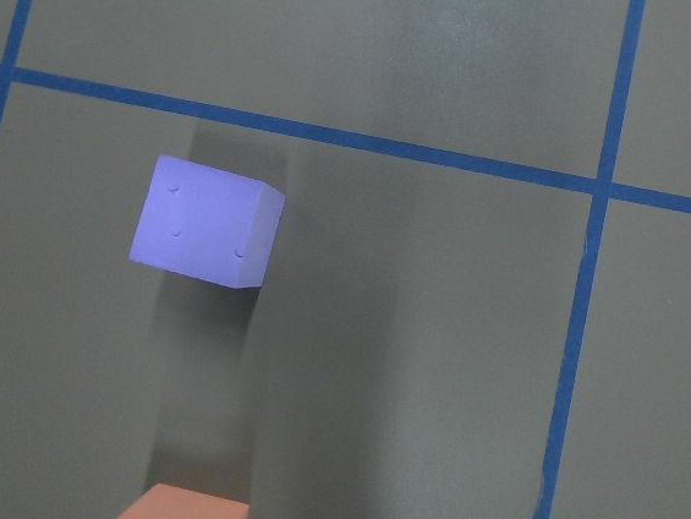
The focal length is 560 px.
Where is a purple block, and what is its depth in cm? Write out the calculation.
Position in the image: (204, 220)
Opposite edges: (193, 277), (223, 170)
Apparent span = √((223 - 193)² + (277 - 170)²) = 111 px
True span ≈ 6.1 cm
Distance = focal length × true span / apparent span = 560 × 6.1 / 111 = 30.8 cm
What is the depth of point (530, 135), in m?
0.37
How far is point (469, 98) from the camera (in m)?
0.37
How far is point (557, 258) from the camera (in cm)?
36.0
